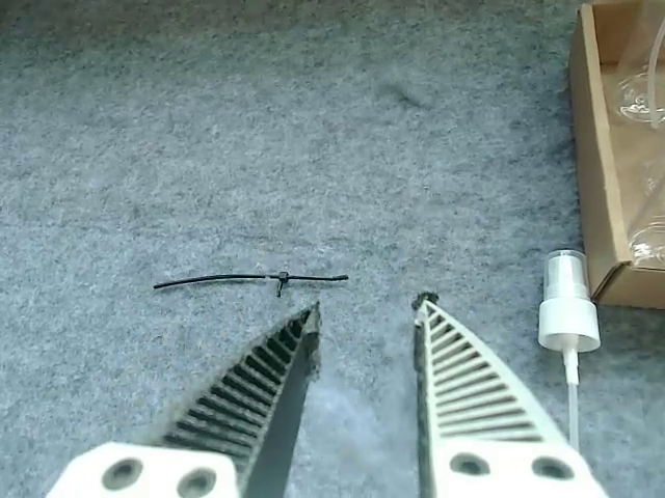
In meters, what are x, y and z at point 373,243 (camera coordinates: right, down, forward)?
(0.023, -0.003, 0.251)

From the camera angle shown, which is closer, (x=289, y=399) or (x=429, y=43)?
(x=289, y=399)

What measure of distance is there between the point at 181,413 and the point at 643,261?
0.21m

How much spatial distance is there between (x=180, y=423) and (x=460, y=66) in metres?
0.28

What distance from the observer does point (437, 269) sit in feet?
0.78

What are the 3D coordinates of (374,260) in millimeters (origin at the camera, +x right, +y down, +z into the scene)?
(23, 7, 246)

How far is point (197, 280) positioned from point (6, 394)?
120 millimetres

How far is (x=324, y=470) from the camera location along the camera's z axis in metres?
0.20

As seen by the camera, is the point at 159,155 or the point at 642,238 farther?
the point at 159,155

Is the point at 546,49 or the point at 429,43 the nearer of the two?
the point at 546,49

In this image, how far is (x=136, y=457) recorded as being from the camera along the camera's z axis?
7.7cm

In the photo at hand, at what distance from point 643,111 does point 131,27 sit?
0.38m

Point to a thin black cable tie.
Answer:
(234, 276)

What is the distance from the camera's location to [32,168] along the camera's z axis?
0.34 m

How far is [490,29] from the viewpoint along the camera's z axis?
0.30 m

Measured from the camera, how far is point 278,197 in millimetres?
279

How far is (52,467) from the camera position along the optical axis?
0.23 metres

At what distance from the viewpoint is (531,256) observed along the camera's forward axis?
229 mm
